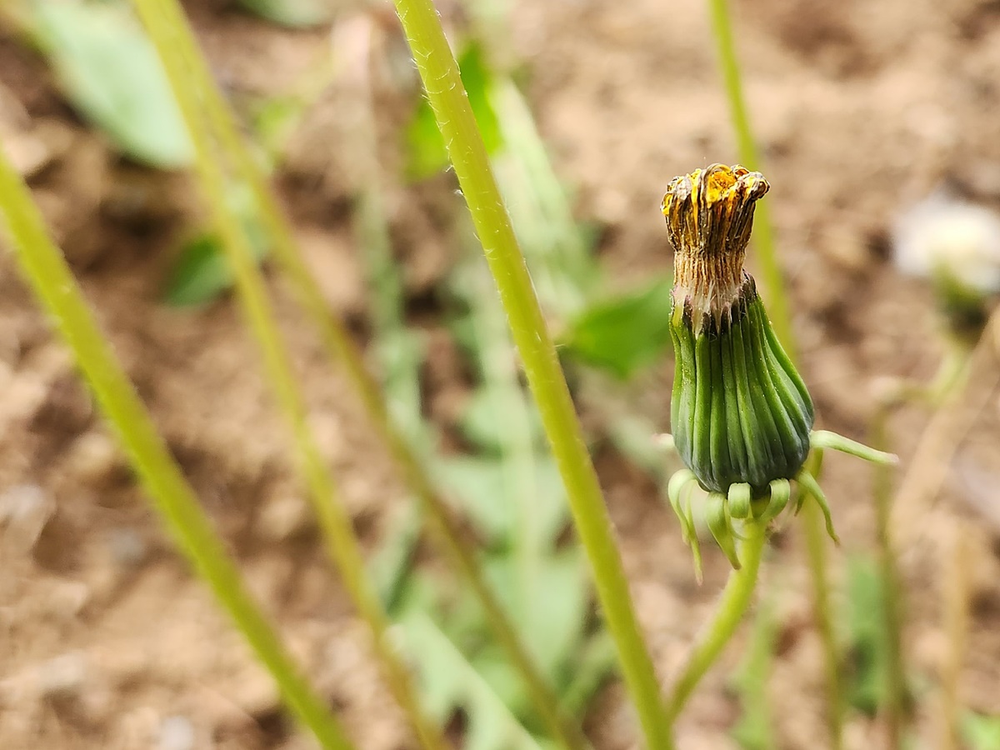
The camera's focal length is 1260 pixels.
open gripper how much for the blurred green leaf near (x=427, y=127) in metres?
0.014 m
what length is the flower bud near (x=729, y=344)
Give it in metres.
0.024 m
Next: overall length of the dried brown petal tip near (x=710, y=236). Give it in metres.
0.012 m
Between the flower stem near (x=721, y=619) and the blurred green leaf near (x=427, y=127), which is nearer the lens?
the flower stem
